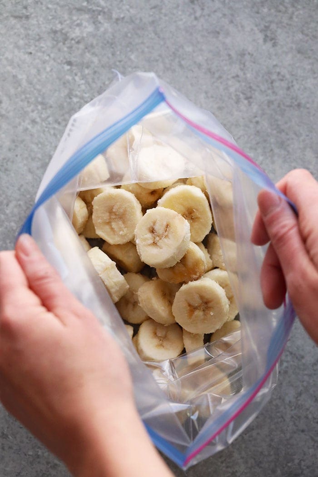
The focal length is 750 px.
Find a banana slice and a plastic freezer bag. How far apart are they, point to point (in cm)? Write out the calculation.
Banana slice: at (162, 237), depth ≈ 42.1 cm
Plastic freezer bag: at (233, 187), depth ≈ 38.2 cm
Difference in the image plane ≈ 4.4 cm
Depth difference = 42.1 - 38.2 = 3.9 cm
Total distance = sqrt(difference in the image plane^2 + depth difference^2) = sqrt(4.4^2 + 3.9^2) = 5.9 cm
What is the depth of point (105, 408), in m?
0.323
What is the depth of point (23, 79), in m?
0.474
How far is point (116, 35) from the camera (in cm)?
48.2
